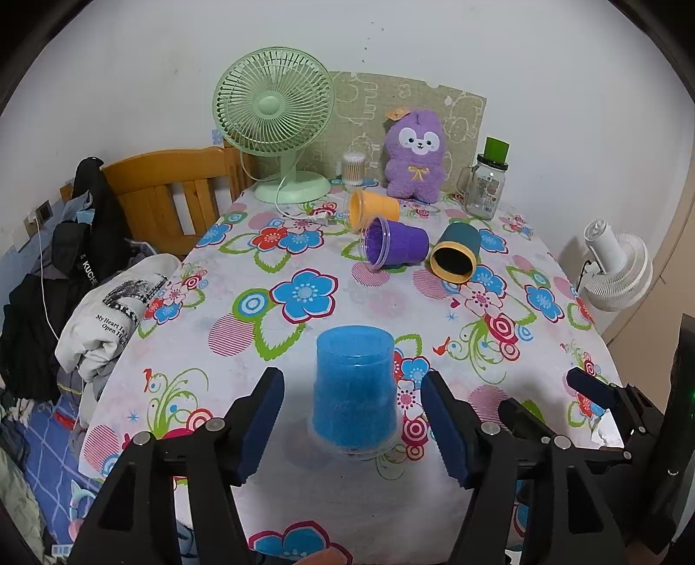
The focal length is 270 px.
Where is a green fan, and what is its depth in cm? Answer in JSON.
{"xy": [273, 98], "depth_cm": 32.7}
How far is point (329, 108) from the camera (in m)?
0.380
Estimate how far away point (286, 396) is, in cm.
23.6
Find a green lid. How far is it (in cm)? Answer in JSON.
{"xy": [495, 150], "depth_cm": 42.6}
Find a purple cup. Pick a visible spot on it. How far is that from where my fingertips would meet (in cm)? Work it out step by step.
Where the fingertips would meet: at (349, 371), depth ≈ 13.1 cm
Purple cup: at (389, 244), depth ≈ 32.6 cm
Forward = object depth − fingertip depth = 32.6 − 13.1 = 19.5 cm
Right of the fingertips ≈ 5.1 cm
Down from the fingertips ≈ -10.7 cm
Total distance = √(forward² + right² + down²) = √(19.5² + 5.1² + (-10.7)²) = 22.8 cm
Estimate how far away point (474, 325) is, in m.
0.308
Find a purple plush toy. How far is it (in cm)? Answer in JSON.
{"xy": [413, 142], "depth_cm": 48.8}
